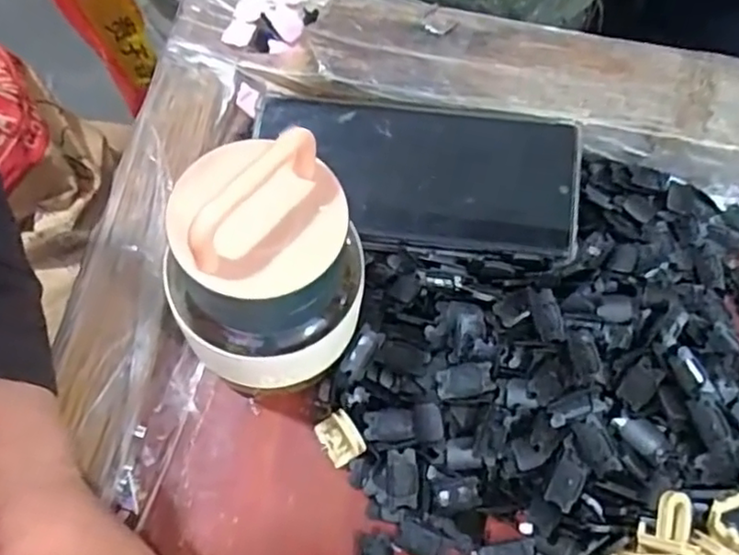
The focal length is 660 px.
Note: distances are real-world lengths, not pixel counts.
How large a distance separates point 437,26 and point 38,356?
0.850 feet

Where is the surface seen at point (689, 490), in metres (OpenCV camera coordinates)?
(0.133, 0.088, 0.275)

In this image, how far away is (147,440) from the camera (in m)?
0.294

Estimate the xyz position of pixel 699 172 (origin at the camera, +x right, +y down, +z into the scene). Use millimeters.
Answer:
(173, -55, 349)

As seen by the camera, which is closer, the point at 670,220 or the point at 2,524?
the point at 2,524

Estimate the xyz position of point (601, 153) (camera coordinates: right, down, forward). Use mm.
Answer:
(123, -65, 352)

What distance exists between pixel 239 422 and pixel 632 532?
6.91 inches

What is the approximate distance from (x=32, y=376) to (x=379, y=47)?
23.1 cm

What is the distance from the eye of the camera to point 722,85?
0.350 meters

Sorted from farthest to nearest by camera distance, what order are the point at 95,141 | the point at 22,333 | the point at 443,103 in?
1. the point at 95,141
2. the point at 443,103
3. the point at 22,333

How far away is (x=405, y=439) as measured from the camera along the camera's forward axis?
0.944 feet

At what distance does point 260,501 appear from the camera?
0.290m

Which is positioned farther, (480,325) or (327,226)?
(480,325)

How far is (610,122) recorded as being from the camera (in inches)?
13.44

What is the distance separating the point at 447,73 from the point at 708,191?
0.153 m

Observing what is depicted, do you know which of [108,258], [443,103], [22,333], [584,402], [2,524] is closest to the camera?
[2,524]

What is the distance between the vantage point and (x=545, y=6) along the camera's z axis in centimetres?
46.7

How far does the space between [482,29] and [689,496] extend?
254 mm

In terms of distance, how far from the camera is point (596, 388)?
0.926 ft

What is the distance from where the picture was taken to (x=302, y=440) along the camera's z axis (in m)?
0.300

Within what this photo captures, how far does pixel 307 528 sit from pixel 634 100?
0.267 meters

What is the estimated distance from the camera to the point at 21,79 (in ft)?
2.661

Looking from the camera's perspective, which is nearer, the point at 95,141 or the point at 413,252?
the point at 413,252
